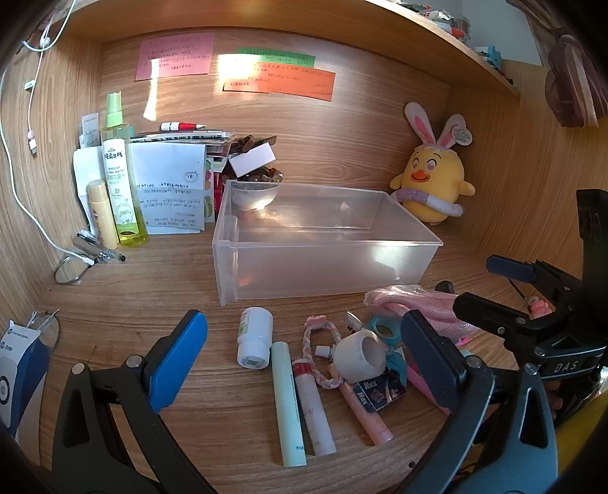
> Give me the range from the camera to the mint tube located at 289,402.
14.0 cm
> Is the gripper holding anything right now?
No, its jaws are open and it doesn't appear to be holding anything.
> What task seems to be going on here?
Tidying small items on a desk, probably into the bin
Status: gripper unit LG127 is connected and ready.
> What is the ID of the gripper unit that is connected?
The gripper unit's ID is LG127.
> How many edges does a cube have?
A cube has 12 edges.
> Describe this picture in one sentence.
An open gripper faces a wooden desk nook with a pile of small items, a clear plastic bin, some bottles and papers, and a yellow plush toy with bunny ears.
> Roughly how much farther back than the white pill bottle located at 255,336 is the spot at pixel 218,134?
12.4 cm
> What distance separates the white-and-red tube located at 314,410 from the camera?
13.7 cm
